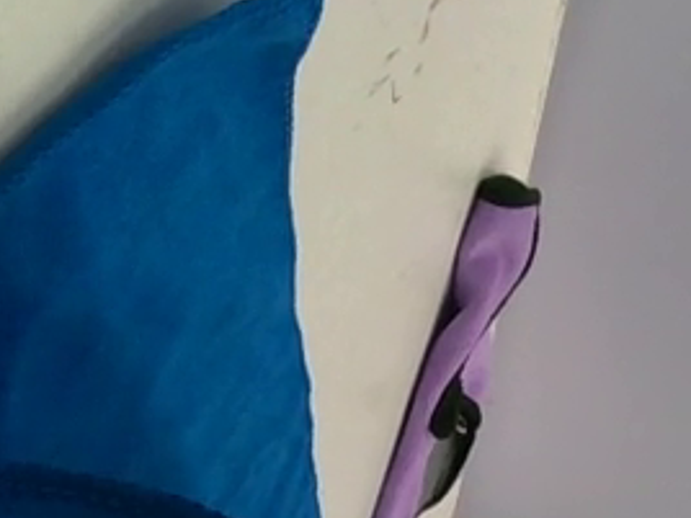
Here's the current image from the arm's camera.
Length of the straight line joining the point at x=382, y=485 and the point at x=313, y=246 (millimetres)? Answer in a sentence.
Measured point to point, the point at x=382, y=485 and the point at x=313, y=246 are 306 mm apart.

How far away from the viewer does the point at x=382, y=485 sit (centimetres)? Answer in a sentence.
Along the camera's viewing axis, the point at x=382, y=485 is 62.2 cm out.

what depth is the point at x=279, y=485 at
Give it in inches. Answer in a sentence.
The point at x=279, y=485 is at a depth of 15.8 in.

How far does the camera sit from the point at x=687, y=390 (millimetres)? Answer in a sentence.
In camera coordinates, the point at x=687, y=390 has a depth of 825 mm.

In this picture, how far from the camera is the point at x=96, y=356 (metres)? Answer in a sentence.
The estimated depth of the point at x=96, y=356 from the camera is 0.236 m.

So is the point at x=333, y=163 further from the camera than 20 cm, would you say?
yes

